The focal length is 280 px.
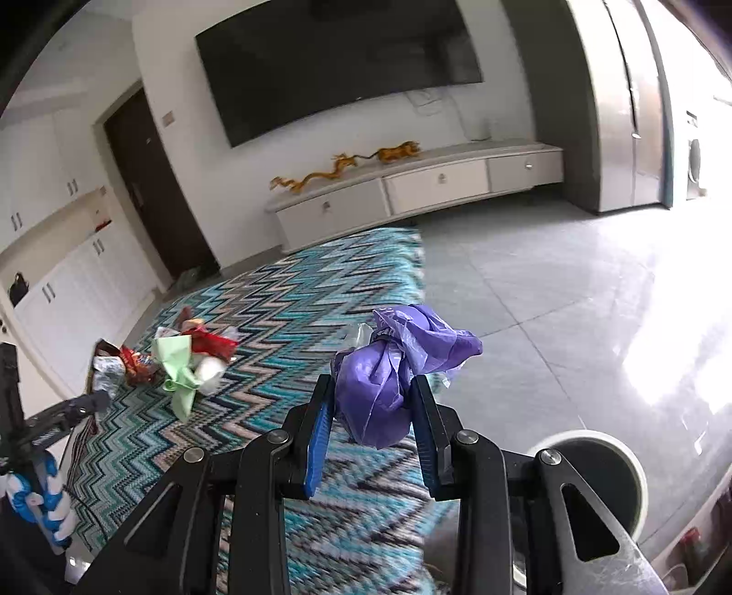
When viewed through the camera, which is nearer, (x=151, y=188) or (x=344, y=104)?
(x=344, y=104)

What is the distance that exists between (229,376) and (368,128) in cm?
156.7

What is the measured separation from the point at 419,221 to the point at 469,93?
3.029 ft

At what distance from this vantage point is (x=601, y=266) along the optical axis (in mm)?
910

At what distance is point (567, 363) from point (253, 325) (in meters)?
0.80

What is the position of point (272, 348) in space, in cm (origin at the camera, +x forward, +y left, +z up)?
(31.7, 11.7, -4.3)

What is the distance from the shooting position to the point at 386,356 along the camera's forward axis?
11.0 centimetres

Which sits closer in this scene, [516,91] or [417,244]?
[417,244]

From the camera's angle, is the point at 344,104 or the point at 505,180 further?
the point at 505,180

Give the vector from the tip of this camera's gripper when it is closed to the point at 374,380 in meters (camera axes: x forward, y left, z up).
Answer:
(-0.025, 0.000, 0.011)

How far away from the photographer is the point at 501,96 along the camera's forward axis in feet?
4.18

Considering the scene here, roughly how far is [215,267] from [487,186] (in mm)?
2005

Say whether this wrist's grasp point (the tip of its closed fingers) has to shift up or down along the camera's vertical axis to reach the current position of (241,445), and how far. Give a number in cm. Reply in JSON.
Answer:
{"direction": "down", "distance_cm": 8.6}

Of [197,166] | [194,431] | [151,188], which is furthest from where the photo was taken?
[151,188]

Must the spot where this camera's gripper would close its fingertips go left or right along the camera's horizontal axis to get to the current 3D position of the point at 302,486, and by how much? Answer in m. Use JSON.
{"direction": "left", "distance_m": 0.019}

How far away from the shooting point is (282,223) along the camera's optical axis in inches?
54.56

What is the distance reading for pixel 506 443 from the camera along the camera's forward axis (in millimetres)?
559

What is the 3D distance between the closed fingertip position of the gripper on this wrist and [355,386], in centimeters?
3.0

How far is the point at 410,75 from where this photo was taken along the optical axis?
116.1 centimetres

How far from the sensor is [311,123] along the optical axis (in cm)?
130.9

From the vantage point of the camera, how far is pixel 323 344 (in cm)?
29.7

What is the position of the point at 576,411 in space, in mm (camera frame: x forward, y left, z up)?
(548, -522, -255)

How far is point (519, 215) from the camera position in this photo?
4.590 feet

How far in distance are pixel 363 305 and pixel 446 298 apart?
2.487ft

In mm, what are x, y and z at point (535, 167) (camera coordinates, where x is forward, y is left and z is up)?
(1314, -971, 854)

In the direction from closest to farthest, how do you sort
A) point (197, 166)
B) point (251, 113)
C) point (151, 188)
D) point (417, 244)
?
point (417, 244), point (251, 113), point (197, 166), point (151, 188)

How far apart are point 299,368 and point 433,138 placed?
1.67 meters
